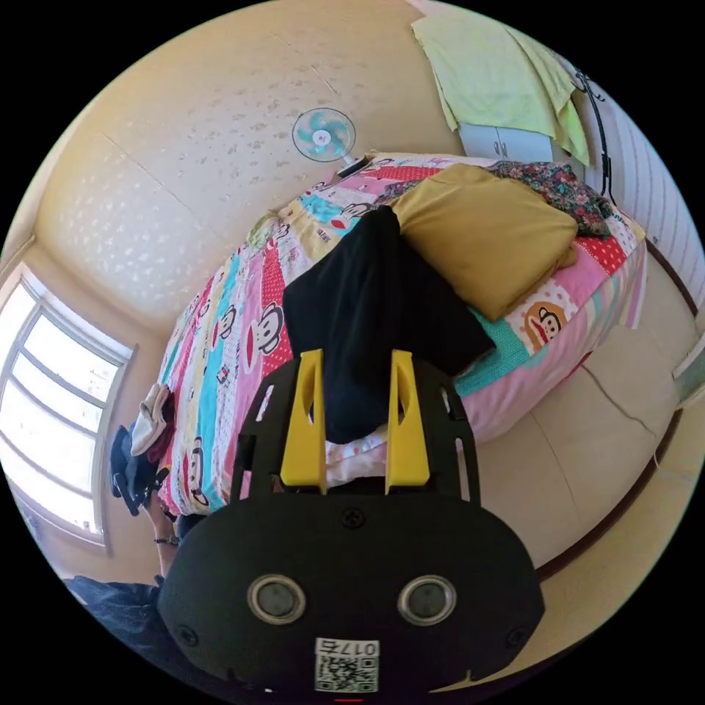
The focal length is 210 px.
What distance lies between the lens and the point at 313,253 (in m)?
0.64

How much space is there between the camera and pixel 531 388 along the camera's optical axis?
212 mm

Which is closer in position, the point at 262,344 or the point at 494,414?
the point at 494,414

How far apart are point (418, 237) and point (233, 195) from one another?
1.62 meters

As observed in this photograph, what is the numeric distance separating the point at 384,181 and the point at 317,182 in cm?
92.2

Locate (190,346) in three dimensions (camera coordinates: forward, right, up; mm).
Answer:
(943, -894, 84)

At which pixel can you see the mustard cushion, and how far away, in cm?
[485,231], 26.0 cm

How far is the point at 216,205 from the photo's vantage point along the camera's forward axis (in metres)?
1.10

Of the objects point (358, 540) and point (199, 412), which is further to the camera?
point (199, 412)

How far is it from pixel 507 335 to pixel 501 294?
62 millimetres

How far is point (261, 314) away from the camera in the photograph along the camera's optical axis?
2.088 feet

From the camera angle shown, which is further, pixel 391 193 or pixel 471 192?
pixel 391 193

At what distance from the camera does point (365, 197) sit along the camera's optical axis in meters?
0.67

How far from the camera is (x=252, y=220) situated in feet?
4.28

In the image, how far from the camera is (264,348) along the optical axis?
0.53 metres

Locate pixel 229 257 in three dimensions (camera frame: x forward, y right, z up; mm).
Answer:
(1438, -1031, 884)

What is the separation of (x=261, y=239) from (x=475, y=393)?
1373 millimetres

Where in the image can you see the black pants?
(374, 308)

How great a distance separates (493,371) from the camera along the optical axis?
0.762 feet
